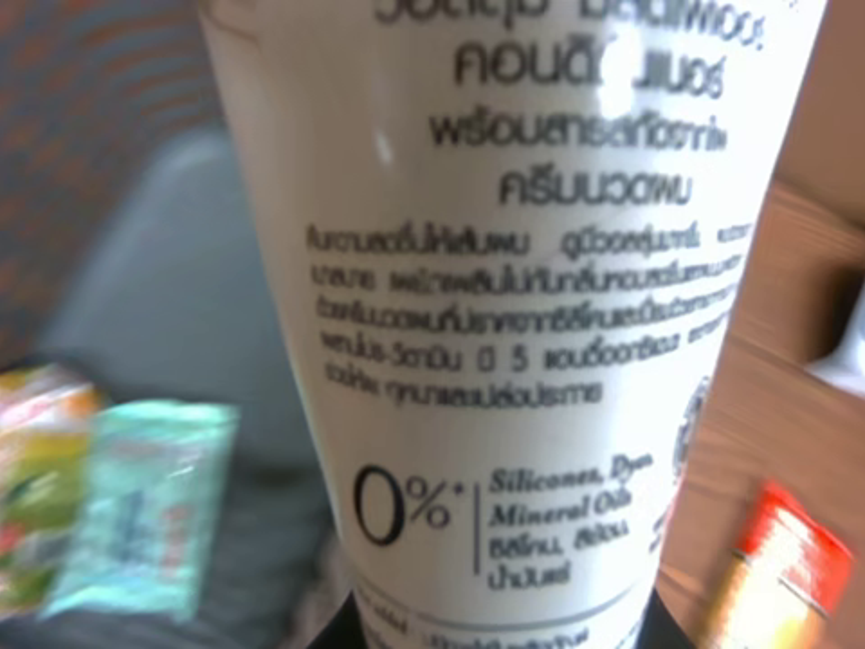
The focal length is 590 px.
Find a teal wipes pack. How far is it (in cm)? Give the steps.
Position in the image: (159, 449)
Endpoints: (119, 612), (165, 402)
Size in pixels = √((165 − 119)² + (612 − 402)²) = 215 px
Actual size ≈ 13.4 cm
Distance from the camera = focal length × actual size ÷ size in pixels = 590 × 13.4 ÷ 215 = 36.8 cm
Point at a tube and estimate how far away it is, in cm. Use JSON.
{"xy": [509, 152], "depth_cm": 4.1}
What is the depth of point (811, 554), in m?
0.51
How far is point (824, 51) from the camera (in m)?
0.43
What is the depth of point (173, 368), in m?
0.40
